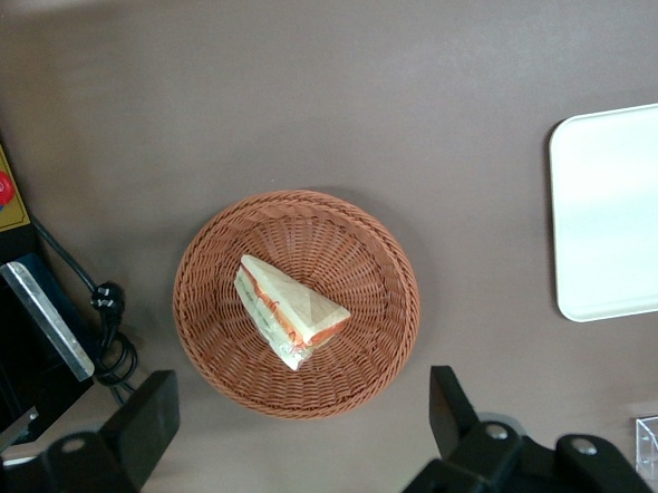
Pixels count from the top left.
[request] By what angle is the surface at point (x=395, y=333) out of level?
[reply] 61°
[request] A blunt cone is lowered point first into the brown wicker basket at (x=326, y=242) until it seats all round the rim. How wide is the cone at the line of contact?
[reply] 273 mm
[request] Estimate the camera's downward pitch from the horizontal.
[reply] 74°
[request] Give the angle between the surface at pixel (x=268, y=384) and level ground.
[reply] 56°
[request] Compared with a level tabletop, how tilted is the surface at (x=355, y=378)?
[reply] 56°
